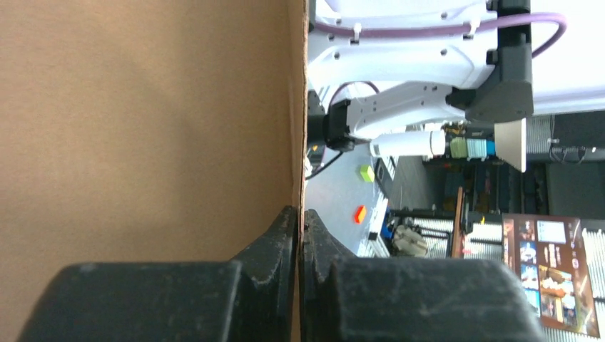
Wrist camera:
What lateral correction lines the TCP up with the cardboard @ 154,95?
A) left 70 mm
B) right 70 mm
A
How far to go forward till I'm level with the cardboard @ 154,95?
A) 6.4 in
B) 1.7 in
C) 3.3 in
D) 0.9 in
B
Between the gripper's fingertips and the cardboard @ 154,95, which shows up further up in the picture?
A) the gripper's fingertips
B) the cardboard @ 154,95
B
